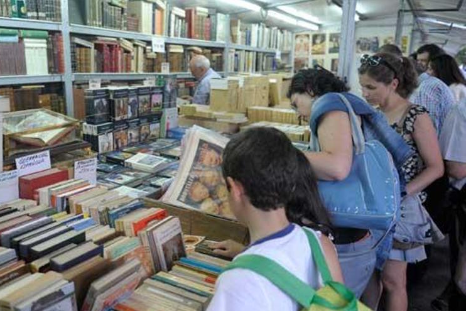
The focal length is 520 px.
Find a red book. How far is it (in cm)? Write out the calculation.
Position in the image: (39, 181)
Opposite edges: (19, 190), (66, 171)
Apparent size = √((66 - 19)² + (190 - 171)²) = 51 px
Physical size ≈ 18.0 cm
Depth = focal length × physical size / apparent size = 520 × 18.0 / 51 = 183.5 cm
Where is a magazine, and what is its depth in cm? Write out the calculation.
Position in the image: (201, 174)
Opposite edges: (200, 210), (201, 127)
Apparent size = √((201 - 200)² + (210 - 127)²) = 83 px
Physical size ≈ 33.3 cm
Depth = focal length × physical size / apparent size = 520 × 33.3 / 83 = 208.6 cm
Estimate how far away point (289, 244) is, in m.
1.20
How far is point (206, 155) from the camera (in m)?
2.12
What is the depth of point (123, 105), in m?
2.70
